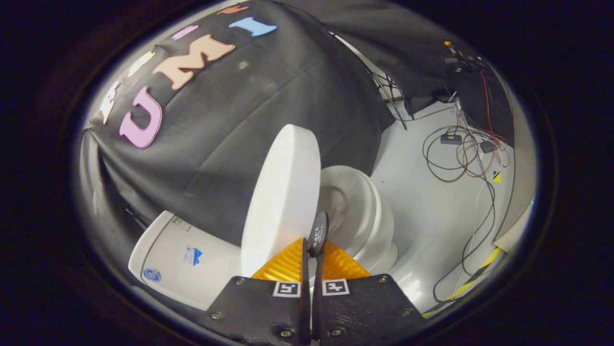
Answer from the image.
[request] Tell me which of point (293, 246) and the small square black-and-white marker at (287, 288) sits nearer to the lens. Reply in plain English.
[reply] The small square black-and-white marker at (287, 288), by the look of it.
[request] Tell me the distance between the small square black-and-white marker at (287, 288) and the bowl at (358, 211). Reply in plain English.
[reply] I'd say 0.22 m.
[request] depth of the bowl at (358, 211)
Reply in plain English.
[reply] Maybe 0.26 m.
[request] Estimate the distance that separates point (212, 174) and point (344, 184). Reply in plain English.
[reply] Straight line: 0.59 m.
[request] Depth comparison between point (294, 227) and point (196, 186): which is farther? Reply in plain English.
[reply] Point (196, 186) sits farther back.
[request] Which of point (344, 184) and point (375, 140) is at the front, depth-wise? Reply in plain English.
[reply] Point (344, 184).
